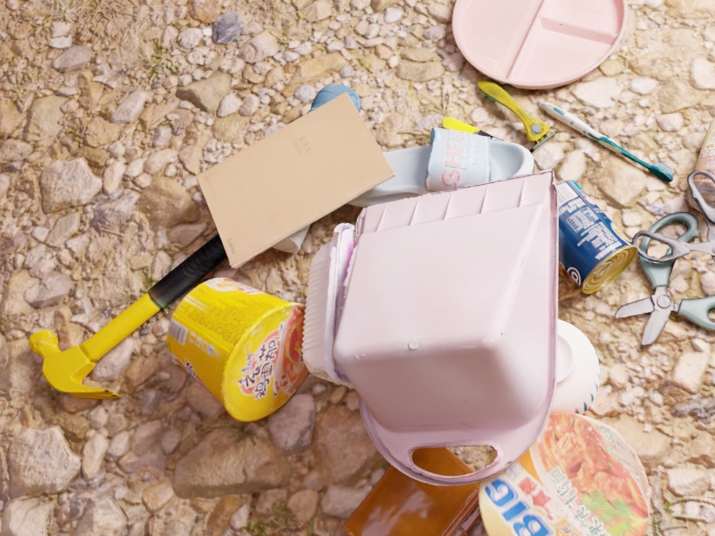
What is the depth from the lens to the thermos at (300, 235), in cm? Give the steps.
Edge pixels: (345, 85), (275, 248)
Physical size parallel to the image plane ≈ 21.9 cm
Apparent size = sqrt((345 - 275)^2 + (248 - 85)^2) = 177 px
Focal length ≈ 770 px
Distance from the camera = focal length * physical size / apparent size = 770 * 21.9 / 177 = 95.3 cm
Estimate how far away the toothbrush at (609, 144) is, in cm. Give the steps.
Edge pixels: (540, 102), (673, 178)
Physical size parallel to the image plane ≈ 18.7 cm
Apparent size = sqrt((673 - 540)^2 + (178 - 102)^2) = 153 px
Distance from the camera = focal length * physical size / apparent size = 770 * 18.7 / 153 = 94.1 cm
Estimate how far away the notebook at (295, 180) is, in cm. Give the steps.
Edge pixels: (214, 224), (371, 133)
Physical size parallel to the image plane ≈ 21.3 cm
Apparent size = sqrt((371 - 214)^2 + (224 - 133)^2) = 181 px
Distance from the camera = focal length * physical size / apparent size = 770 * 21.3 / 181 = 90.6 cm
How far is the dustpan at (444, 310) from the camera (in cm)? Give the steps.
Edge pixels: (450, 191), (448, 484)
Physical size parallel to the image plane ≈ 28.5 cm
Apparent size = sqrt((450 - 448)^2 + (484 - 191)^2) = 293 px
Distance from the camera = focal length * physical size / apparent size = 770 * 28.5 / 293 = 74.9 cm
